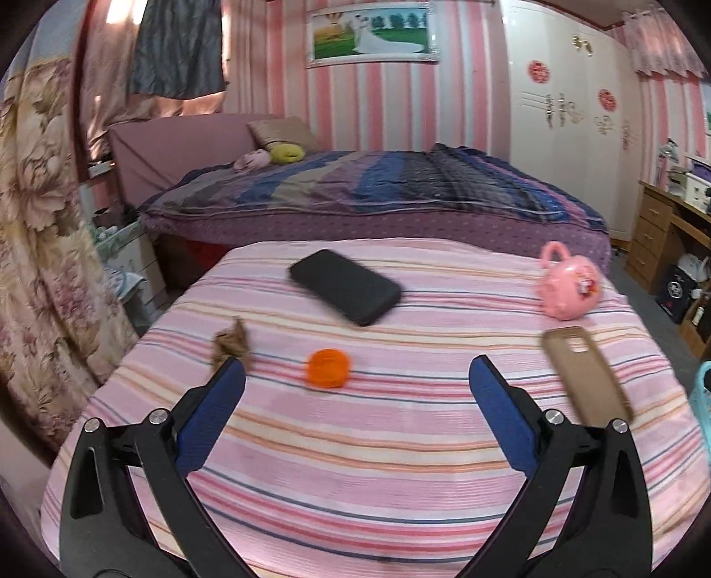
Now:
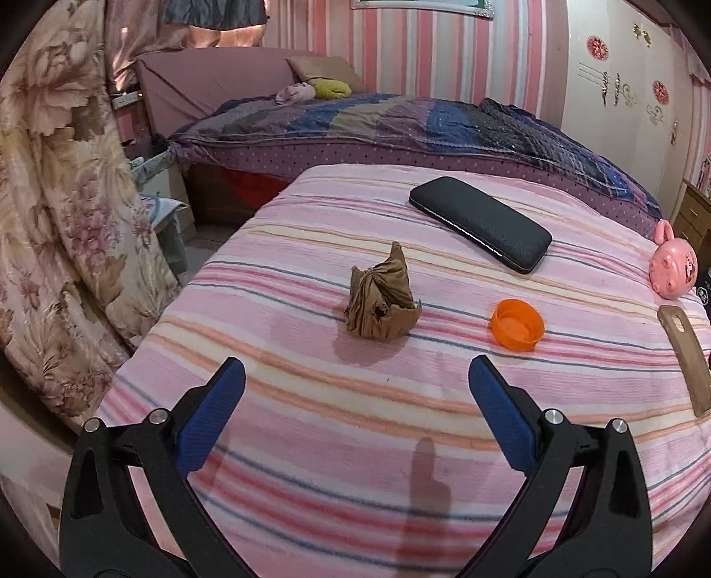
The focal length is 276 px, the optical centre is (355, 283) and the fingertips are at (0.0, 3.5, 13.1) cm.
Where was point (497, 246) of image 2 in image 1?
[341, 307]
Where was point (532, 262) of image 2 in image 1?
[371, 316]
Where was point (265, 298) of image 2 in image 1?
[176, 352]
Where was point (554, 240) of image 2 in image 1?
[411, 291]
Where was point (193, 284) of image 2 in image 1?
[139, 343]
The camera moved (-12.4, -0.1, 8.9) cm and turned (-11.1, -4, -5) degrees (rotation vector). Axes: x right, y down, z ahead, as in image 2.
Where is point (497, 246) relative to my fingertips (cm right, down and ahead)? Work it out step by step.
Same point in image 1: (341, 307)
Lens distortion: too large to triangulate
Depth by eye ≈ 22.5 cm
Right of the camera ≈ 13.0 cm
Down from the camera ≈ -3.3 cm
Offset = (right, down, depth) − fingertips = (13.0, -3.3, 22.5) − (0.0, 3.5, 13.1) = (13.0, -6.8, 9.4) cm
Would the fingertips close on that exact spot? no
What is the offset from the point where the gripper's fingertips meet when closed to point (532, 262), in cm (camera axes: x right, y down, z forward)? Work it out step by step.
Same point in image 1: (371, 316)
Lens distortion: too large to triangulate
Depth by eye ≈ 21.1 cm
Right of the camera ≈ 16.0 cm
Down from the camera ≈ -1.9 cm
Offset = (right, down, depth) − fingertips = (16.0, -1.9, 21.1) − (0.0, 3.5, 13.1) = (16.0, -5.4, 8.0) cm
Would the fingertips close on that exact spot? no
